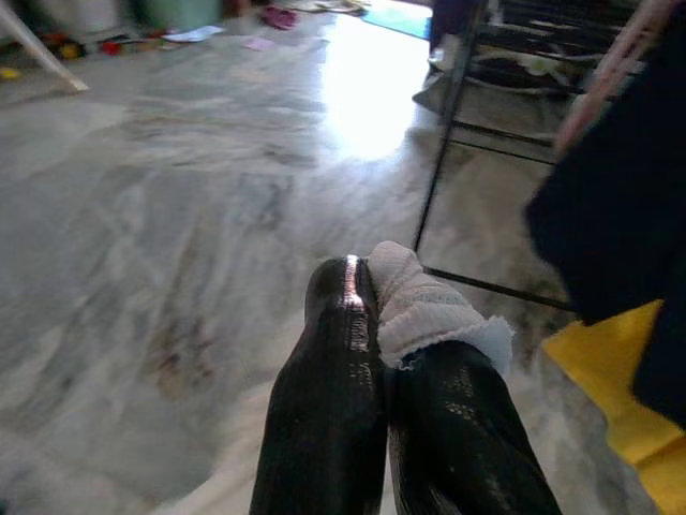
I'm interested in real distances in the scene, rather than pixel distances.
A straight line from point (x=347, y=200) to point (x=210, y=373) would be 63.1 cm long.
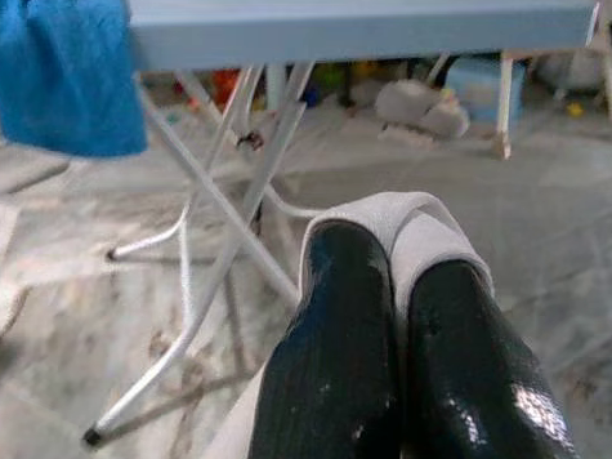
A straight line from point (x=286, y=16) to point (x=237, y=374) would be 73.2 cm long.
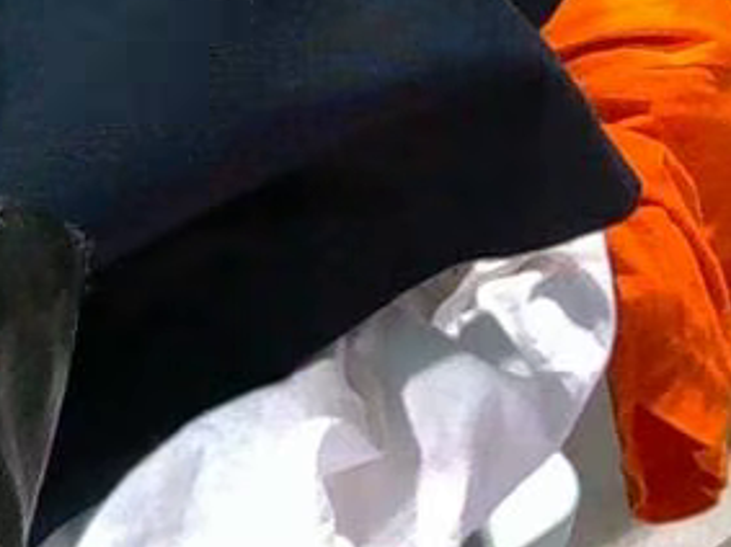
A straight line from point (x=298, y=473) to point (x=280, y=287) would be 3.8 cm long.
